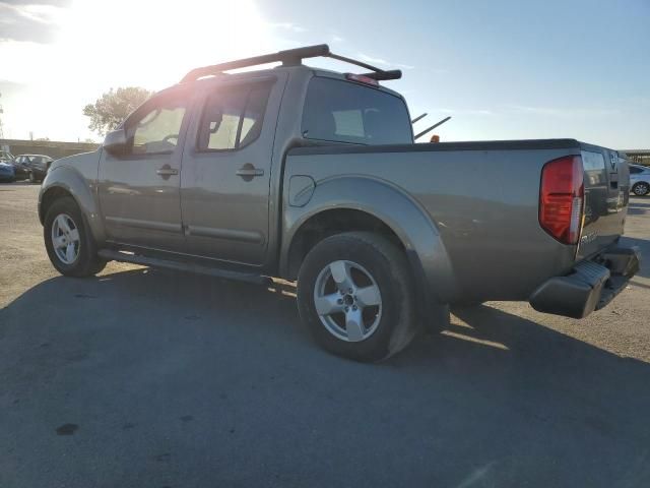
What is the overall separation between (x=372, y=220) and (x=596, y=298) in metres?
1.41

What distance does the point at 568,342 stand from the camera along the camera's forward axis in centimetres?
388

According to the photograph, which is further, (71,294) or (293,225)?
(71,294)

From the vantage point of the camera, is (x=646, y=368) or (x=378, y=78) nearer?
(x=646, y=368)

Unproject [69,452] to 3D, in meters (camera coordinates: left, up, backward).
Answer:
(1.11, -0.91, -2.23)

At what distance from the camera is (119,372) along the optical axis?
3061 mm

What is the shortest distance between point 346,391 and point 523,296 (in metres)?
1.13

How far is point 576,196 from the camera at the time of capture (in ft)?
8.66

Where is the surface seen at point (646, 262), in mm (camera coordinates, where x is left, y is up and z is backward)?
(-4408, -258, -7047)

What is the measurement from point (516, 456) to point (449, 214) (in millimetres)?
1303

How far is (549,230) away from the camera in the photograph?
106 inches

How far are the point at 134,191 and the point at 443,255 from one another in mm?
2971

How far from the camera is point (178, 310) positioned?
4.38 m

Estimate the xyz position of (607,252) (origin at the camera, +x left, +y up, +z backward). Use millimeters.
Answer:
(-1894, -58, -3441)

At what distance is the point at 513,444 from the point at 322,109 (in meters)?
2.73

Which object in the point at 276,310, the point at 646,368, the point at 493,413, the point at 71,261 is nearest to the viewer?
the point at 493,413

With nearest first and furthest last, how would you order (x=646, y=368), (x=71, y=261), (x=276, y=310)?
1. (x=646, y=368)
2. (x=276, y=310)
3. (x=71, y=261)

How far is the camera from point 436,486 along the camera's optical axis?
2.06 m

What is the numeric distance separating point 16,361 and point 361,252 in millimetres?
2244

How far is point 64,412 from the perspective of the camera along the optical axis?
102 inches

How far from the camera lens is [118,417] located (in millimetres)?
2543

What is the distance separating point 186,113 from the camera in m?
4.38
